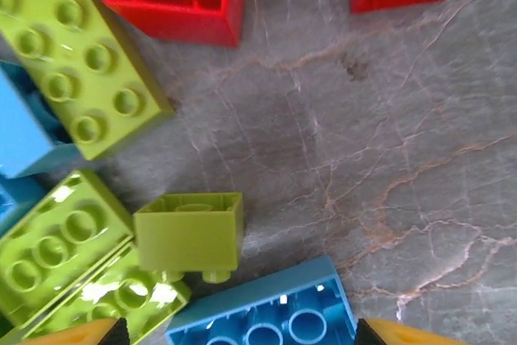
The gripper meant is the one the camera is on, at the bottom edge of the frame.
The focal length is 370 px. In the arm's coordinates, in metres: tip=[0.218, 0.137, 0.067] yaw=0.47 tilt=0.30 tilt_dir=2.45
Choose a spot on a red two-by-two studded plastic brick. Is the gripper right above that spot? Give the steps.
Red two-by-two studded plastic brick: at (196, 8)
Where the gripper would land: (257, 261)
Error right in the image ≈ -0.012 m
Error up in the image ≈ 0.081 m
Image right, in the arm's axes = (cos(yaw), sin(yaw)) = (cos(0.47), sin(0.47)) = (0.892, 0.453)
Image up, in the arm's axes = (-sin(yaw), cos(yaw)) = (-0.453, 0.892)
Move = error right · image right + error up · image up = -0.012 · (0.892, 0.453) + 0.081 · (-0.453, 0.892) = (-0.047, 0.067) m
Goal = tip + move = (0.218, 0.137) + (-0.047, 0.067) = (0.171, 0.204) m
Distance to move = √((-0.047)² + 0.067²) = 0.082 m
Lined up (within 0.02 m)? 0.082 ≥ 0.02, so no
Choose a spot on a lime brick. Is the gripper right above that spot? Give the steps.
Lime brick: at (69, 41)
Where the gripper would land: (257, 261)
Error right in the image ≈ -0.059 m
Error up in the image ≈ 0.080 m
Image right, in the arm's axes = (cos(yaw), sin(yaw)) = (cos(0.47), sin(0.47)) = (0.892, 0.453)
Image up, in the arm's axes = (-sin(yaw), cos(yaw)) = (-0.453, 0.892)
Move = error right · image right + error up · image up = -0.059 · (0.892, 0.453) + 0.080 · (-0.453, 0.892) = (-0.089, 0.045) m
Goal = tip + move = (0.218, 0.137) + (-0.089, 0.045) = (0.129, 0.182) m
Distance to move = √((-0.089)² + 0.045²) = 0.100 m
Lined up (within 0.02 m)? 0.100 ≥ 0.02, so no
